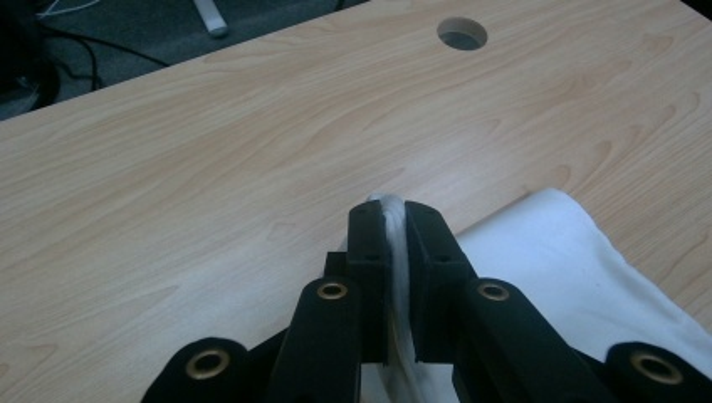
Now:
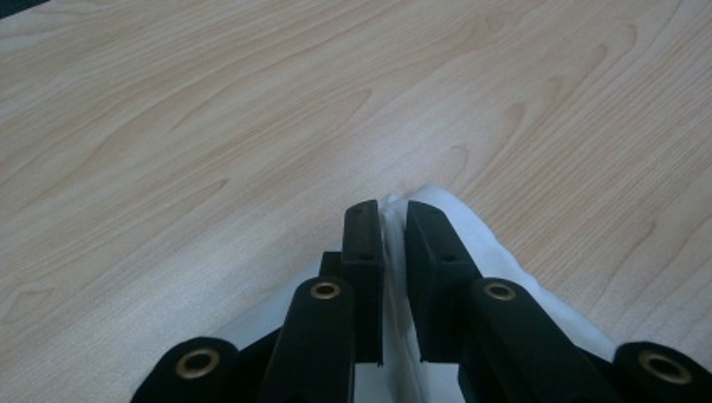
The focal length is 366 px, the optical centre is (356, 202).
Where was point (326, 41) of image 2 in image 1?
[466, 81]
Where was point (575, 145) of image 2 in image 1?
[648, 174]
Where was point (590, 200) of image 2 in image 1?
[659, 214]
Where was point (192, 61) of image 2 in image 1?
[372, 85]
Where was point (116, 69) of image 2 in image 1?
[321, 85]
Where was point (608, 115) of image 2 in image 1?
[675, 156]
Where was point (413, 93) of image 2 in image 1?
[530, 125]
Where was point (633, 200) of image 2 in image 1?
[692, 218]
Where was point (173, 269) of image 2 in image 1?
hidden
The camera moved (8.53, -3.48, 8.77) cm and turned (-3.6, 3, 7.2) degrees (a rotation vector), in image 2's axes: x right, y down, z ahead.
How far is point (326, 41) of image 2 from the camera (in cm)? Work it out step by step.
In image 1: (466, 81)
Lens distortion: small
Corrected for the turn = (466, 81) rotated by (3.6, -3, -7.2) degrees = (430, 45)
Shift in x = 430 - 326 = 104 px
Pixels from centre = 430 - 356 = 74 px
Depth = (focal length · move right - pixels from centre · move ahead) / shift = (366 · 8.53 - 74 · 8.77) / 104 = (3121.98 - 648.98) / 104 = 2473 / 104 = 23.8 cm
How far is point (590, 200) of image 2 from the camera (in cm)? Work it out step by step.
In image 1: (659, 214)
Lens distortion: small
Corrected for the turn = (659, 214) rotated by (3.6, -3, -7.2) degrees = (627, 156)
Shift in y = 156 - 200 = -44 px
Pixels from centre = 156 - 202 = -46 px
Depth = (focal length · move down - pixels from centre · move ahead) / shift = (366 · (-3.48) - (-46) · 8.77) / (-44) = (-1273.68 - (-403.42)) / (-44) = -870.26 / (-44) = 19.8 cm
